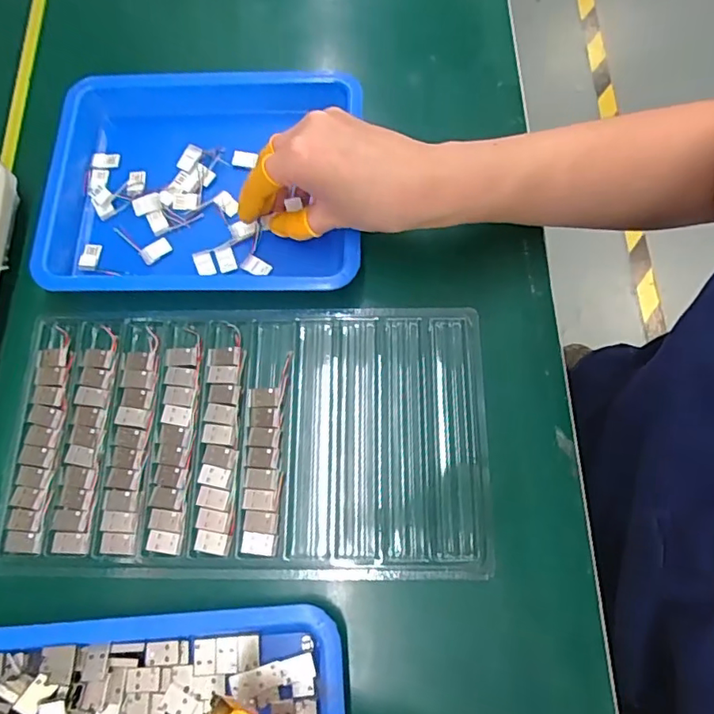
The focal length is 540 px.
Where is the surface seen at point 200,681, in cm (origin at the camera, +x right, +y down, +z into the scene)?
(-8.5, 17.5, 29.4)

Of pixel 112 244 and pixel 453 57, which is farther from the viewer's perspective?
pixel 453 57

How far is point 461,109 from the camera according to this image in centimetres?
42.5

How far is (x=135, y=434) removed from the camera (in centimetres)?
33.8

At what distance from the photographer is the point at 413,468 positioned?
33.9cm

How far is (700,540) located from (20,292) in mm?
407

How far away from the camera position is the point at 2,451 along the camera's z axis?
1.114ft

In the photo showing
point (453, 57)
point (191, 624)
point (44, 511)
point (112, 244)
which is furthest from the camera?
point (453, 57)

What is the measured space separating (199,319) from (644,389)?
0.270 metres

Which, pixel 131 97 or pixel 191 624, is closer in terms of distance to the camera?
pixel 191 624

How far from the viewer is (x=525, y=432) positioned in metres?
0.337

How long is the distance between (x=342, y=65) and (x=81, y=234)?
24.5cm

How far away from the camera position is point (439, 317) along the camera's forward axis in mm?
354

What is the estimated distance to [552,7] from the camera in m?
1.481

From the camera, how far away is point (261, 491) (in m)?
0.323

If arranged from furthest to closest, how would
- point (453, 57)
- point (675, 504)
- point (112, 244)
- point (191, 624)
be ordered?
point (453, 57) > point (112, 244) > point (191, 624) > point (675, 504)

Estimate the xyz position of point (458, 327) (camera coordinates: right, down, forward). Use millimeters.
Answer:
(66, -19, 352)

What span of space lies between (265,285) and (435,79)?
0.225m

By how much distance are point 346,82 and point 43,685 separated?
414 mm

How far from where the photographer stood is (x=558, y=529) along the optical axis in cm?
31.8

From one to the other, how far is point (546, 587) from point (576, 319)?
3.215 feet

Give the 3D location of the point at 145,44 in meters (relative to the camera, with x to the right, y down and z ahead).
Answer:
(-0.185, -0.273, 0.475)
